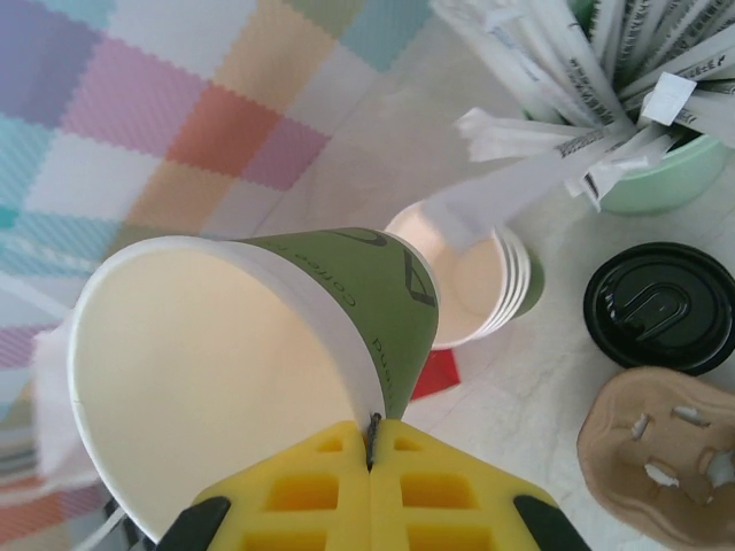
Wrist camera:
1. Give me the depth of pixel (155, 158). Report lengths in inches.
about 16.4 inches
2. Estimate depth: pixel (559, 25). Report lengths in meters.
about 0.220 meters
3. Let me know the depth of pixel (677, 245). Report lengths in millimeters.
about 301 millimeters
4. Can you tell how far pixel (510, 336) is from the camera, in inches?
about 15.6 inches
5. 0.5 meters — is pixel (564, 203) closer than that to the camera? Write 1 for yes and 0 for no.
1
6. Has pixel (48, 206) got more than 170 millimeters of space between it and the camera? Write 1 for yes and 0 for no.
1
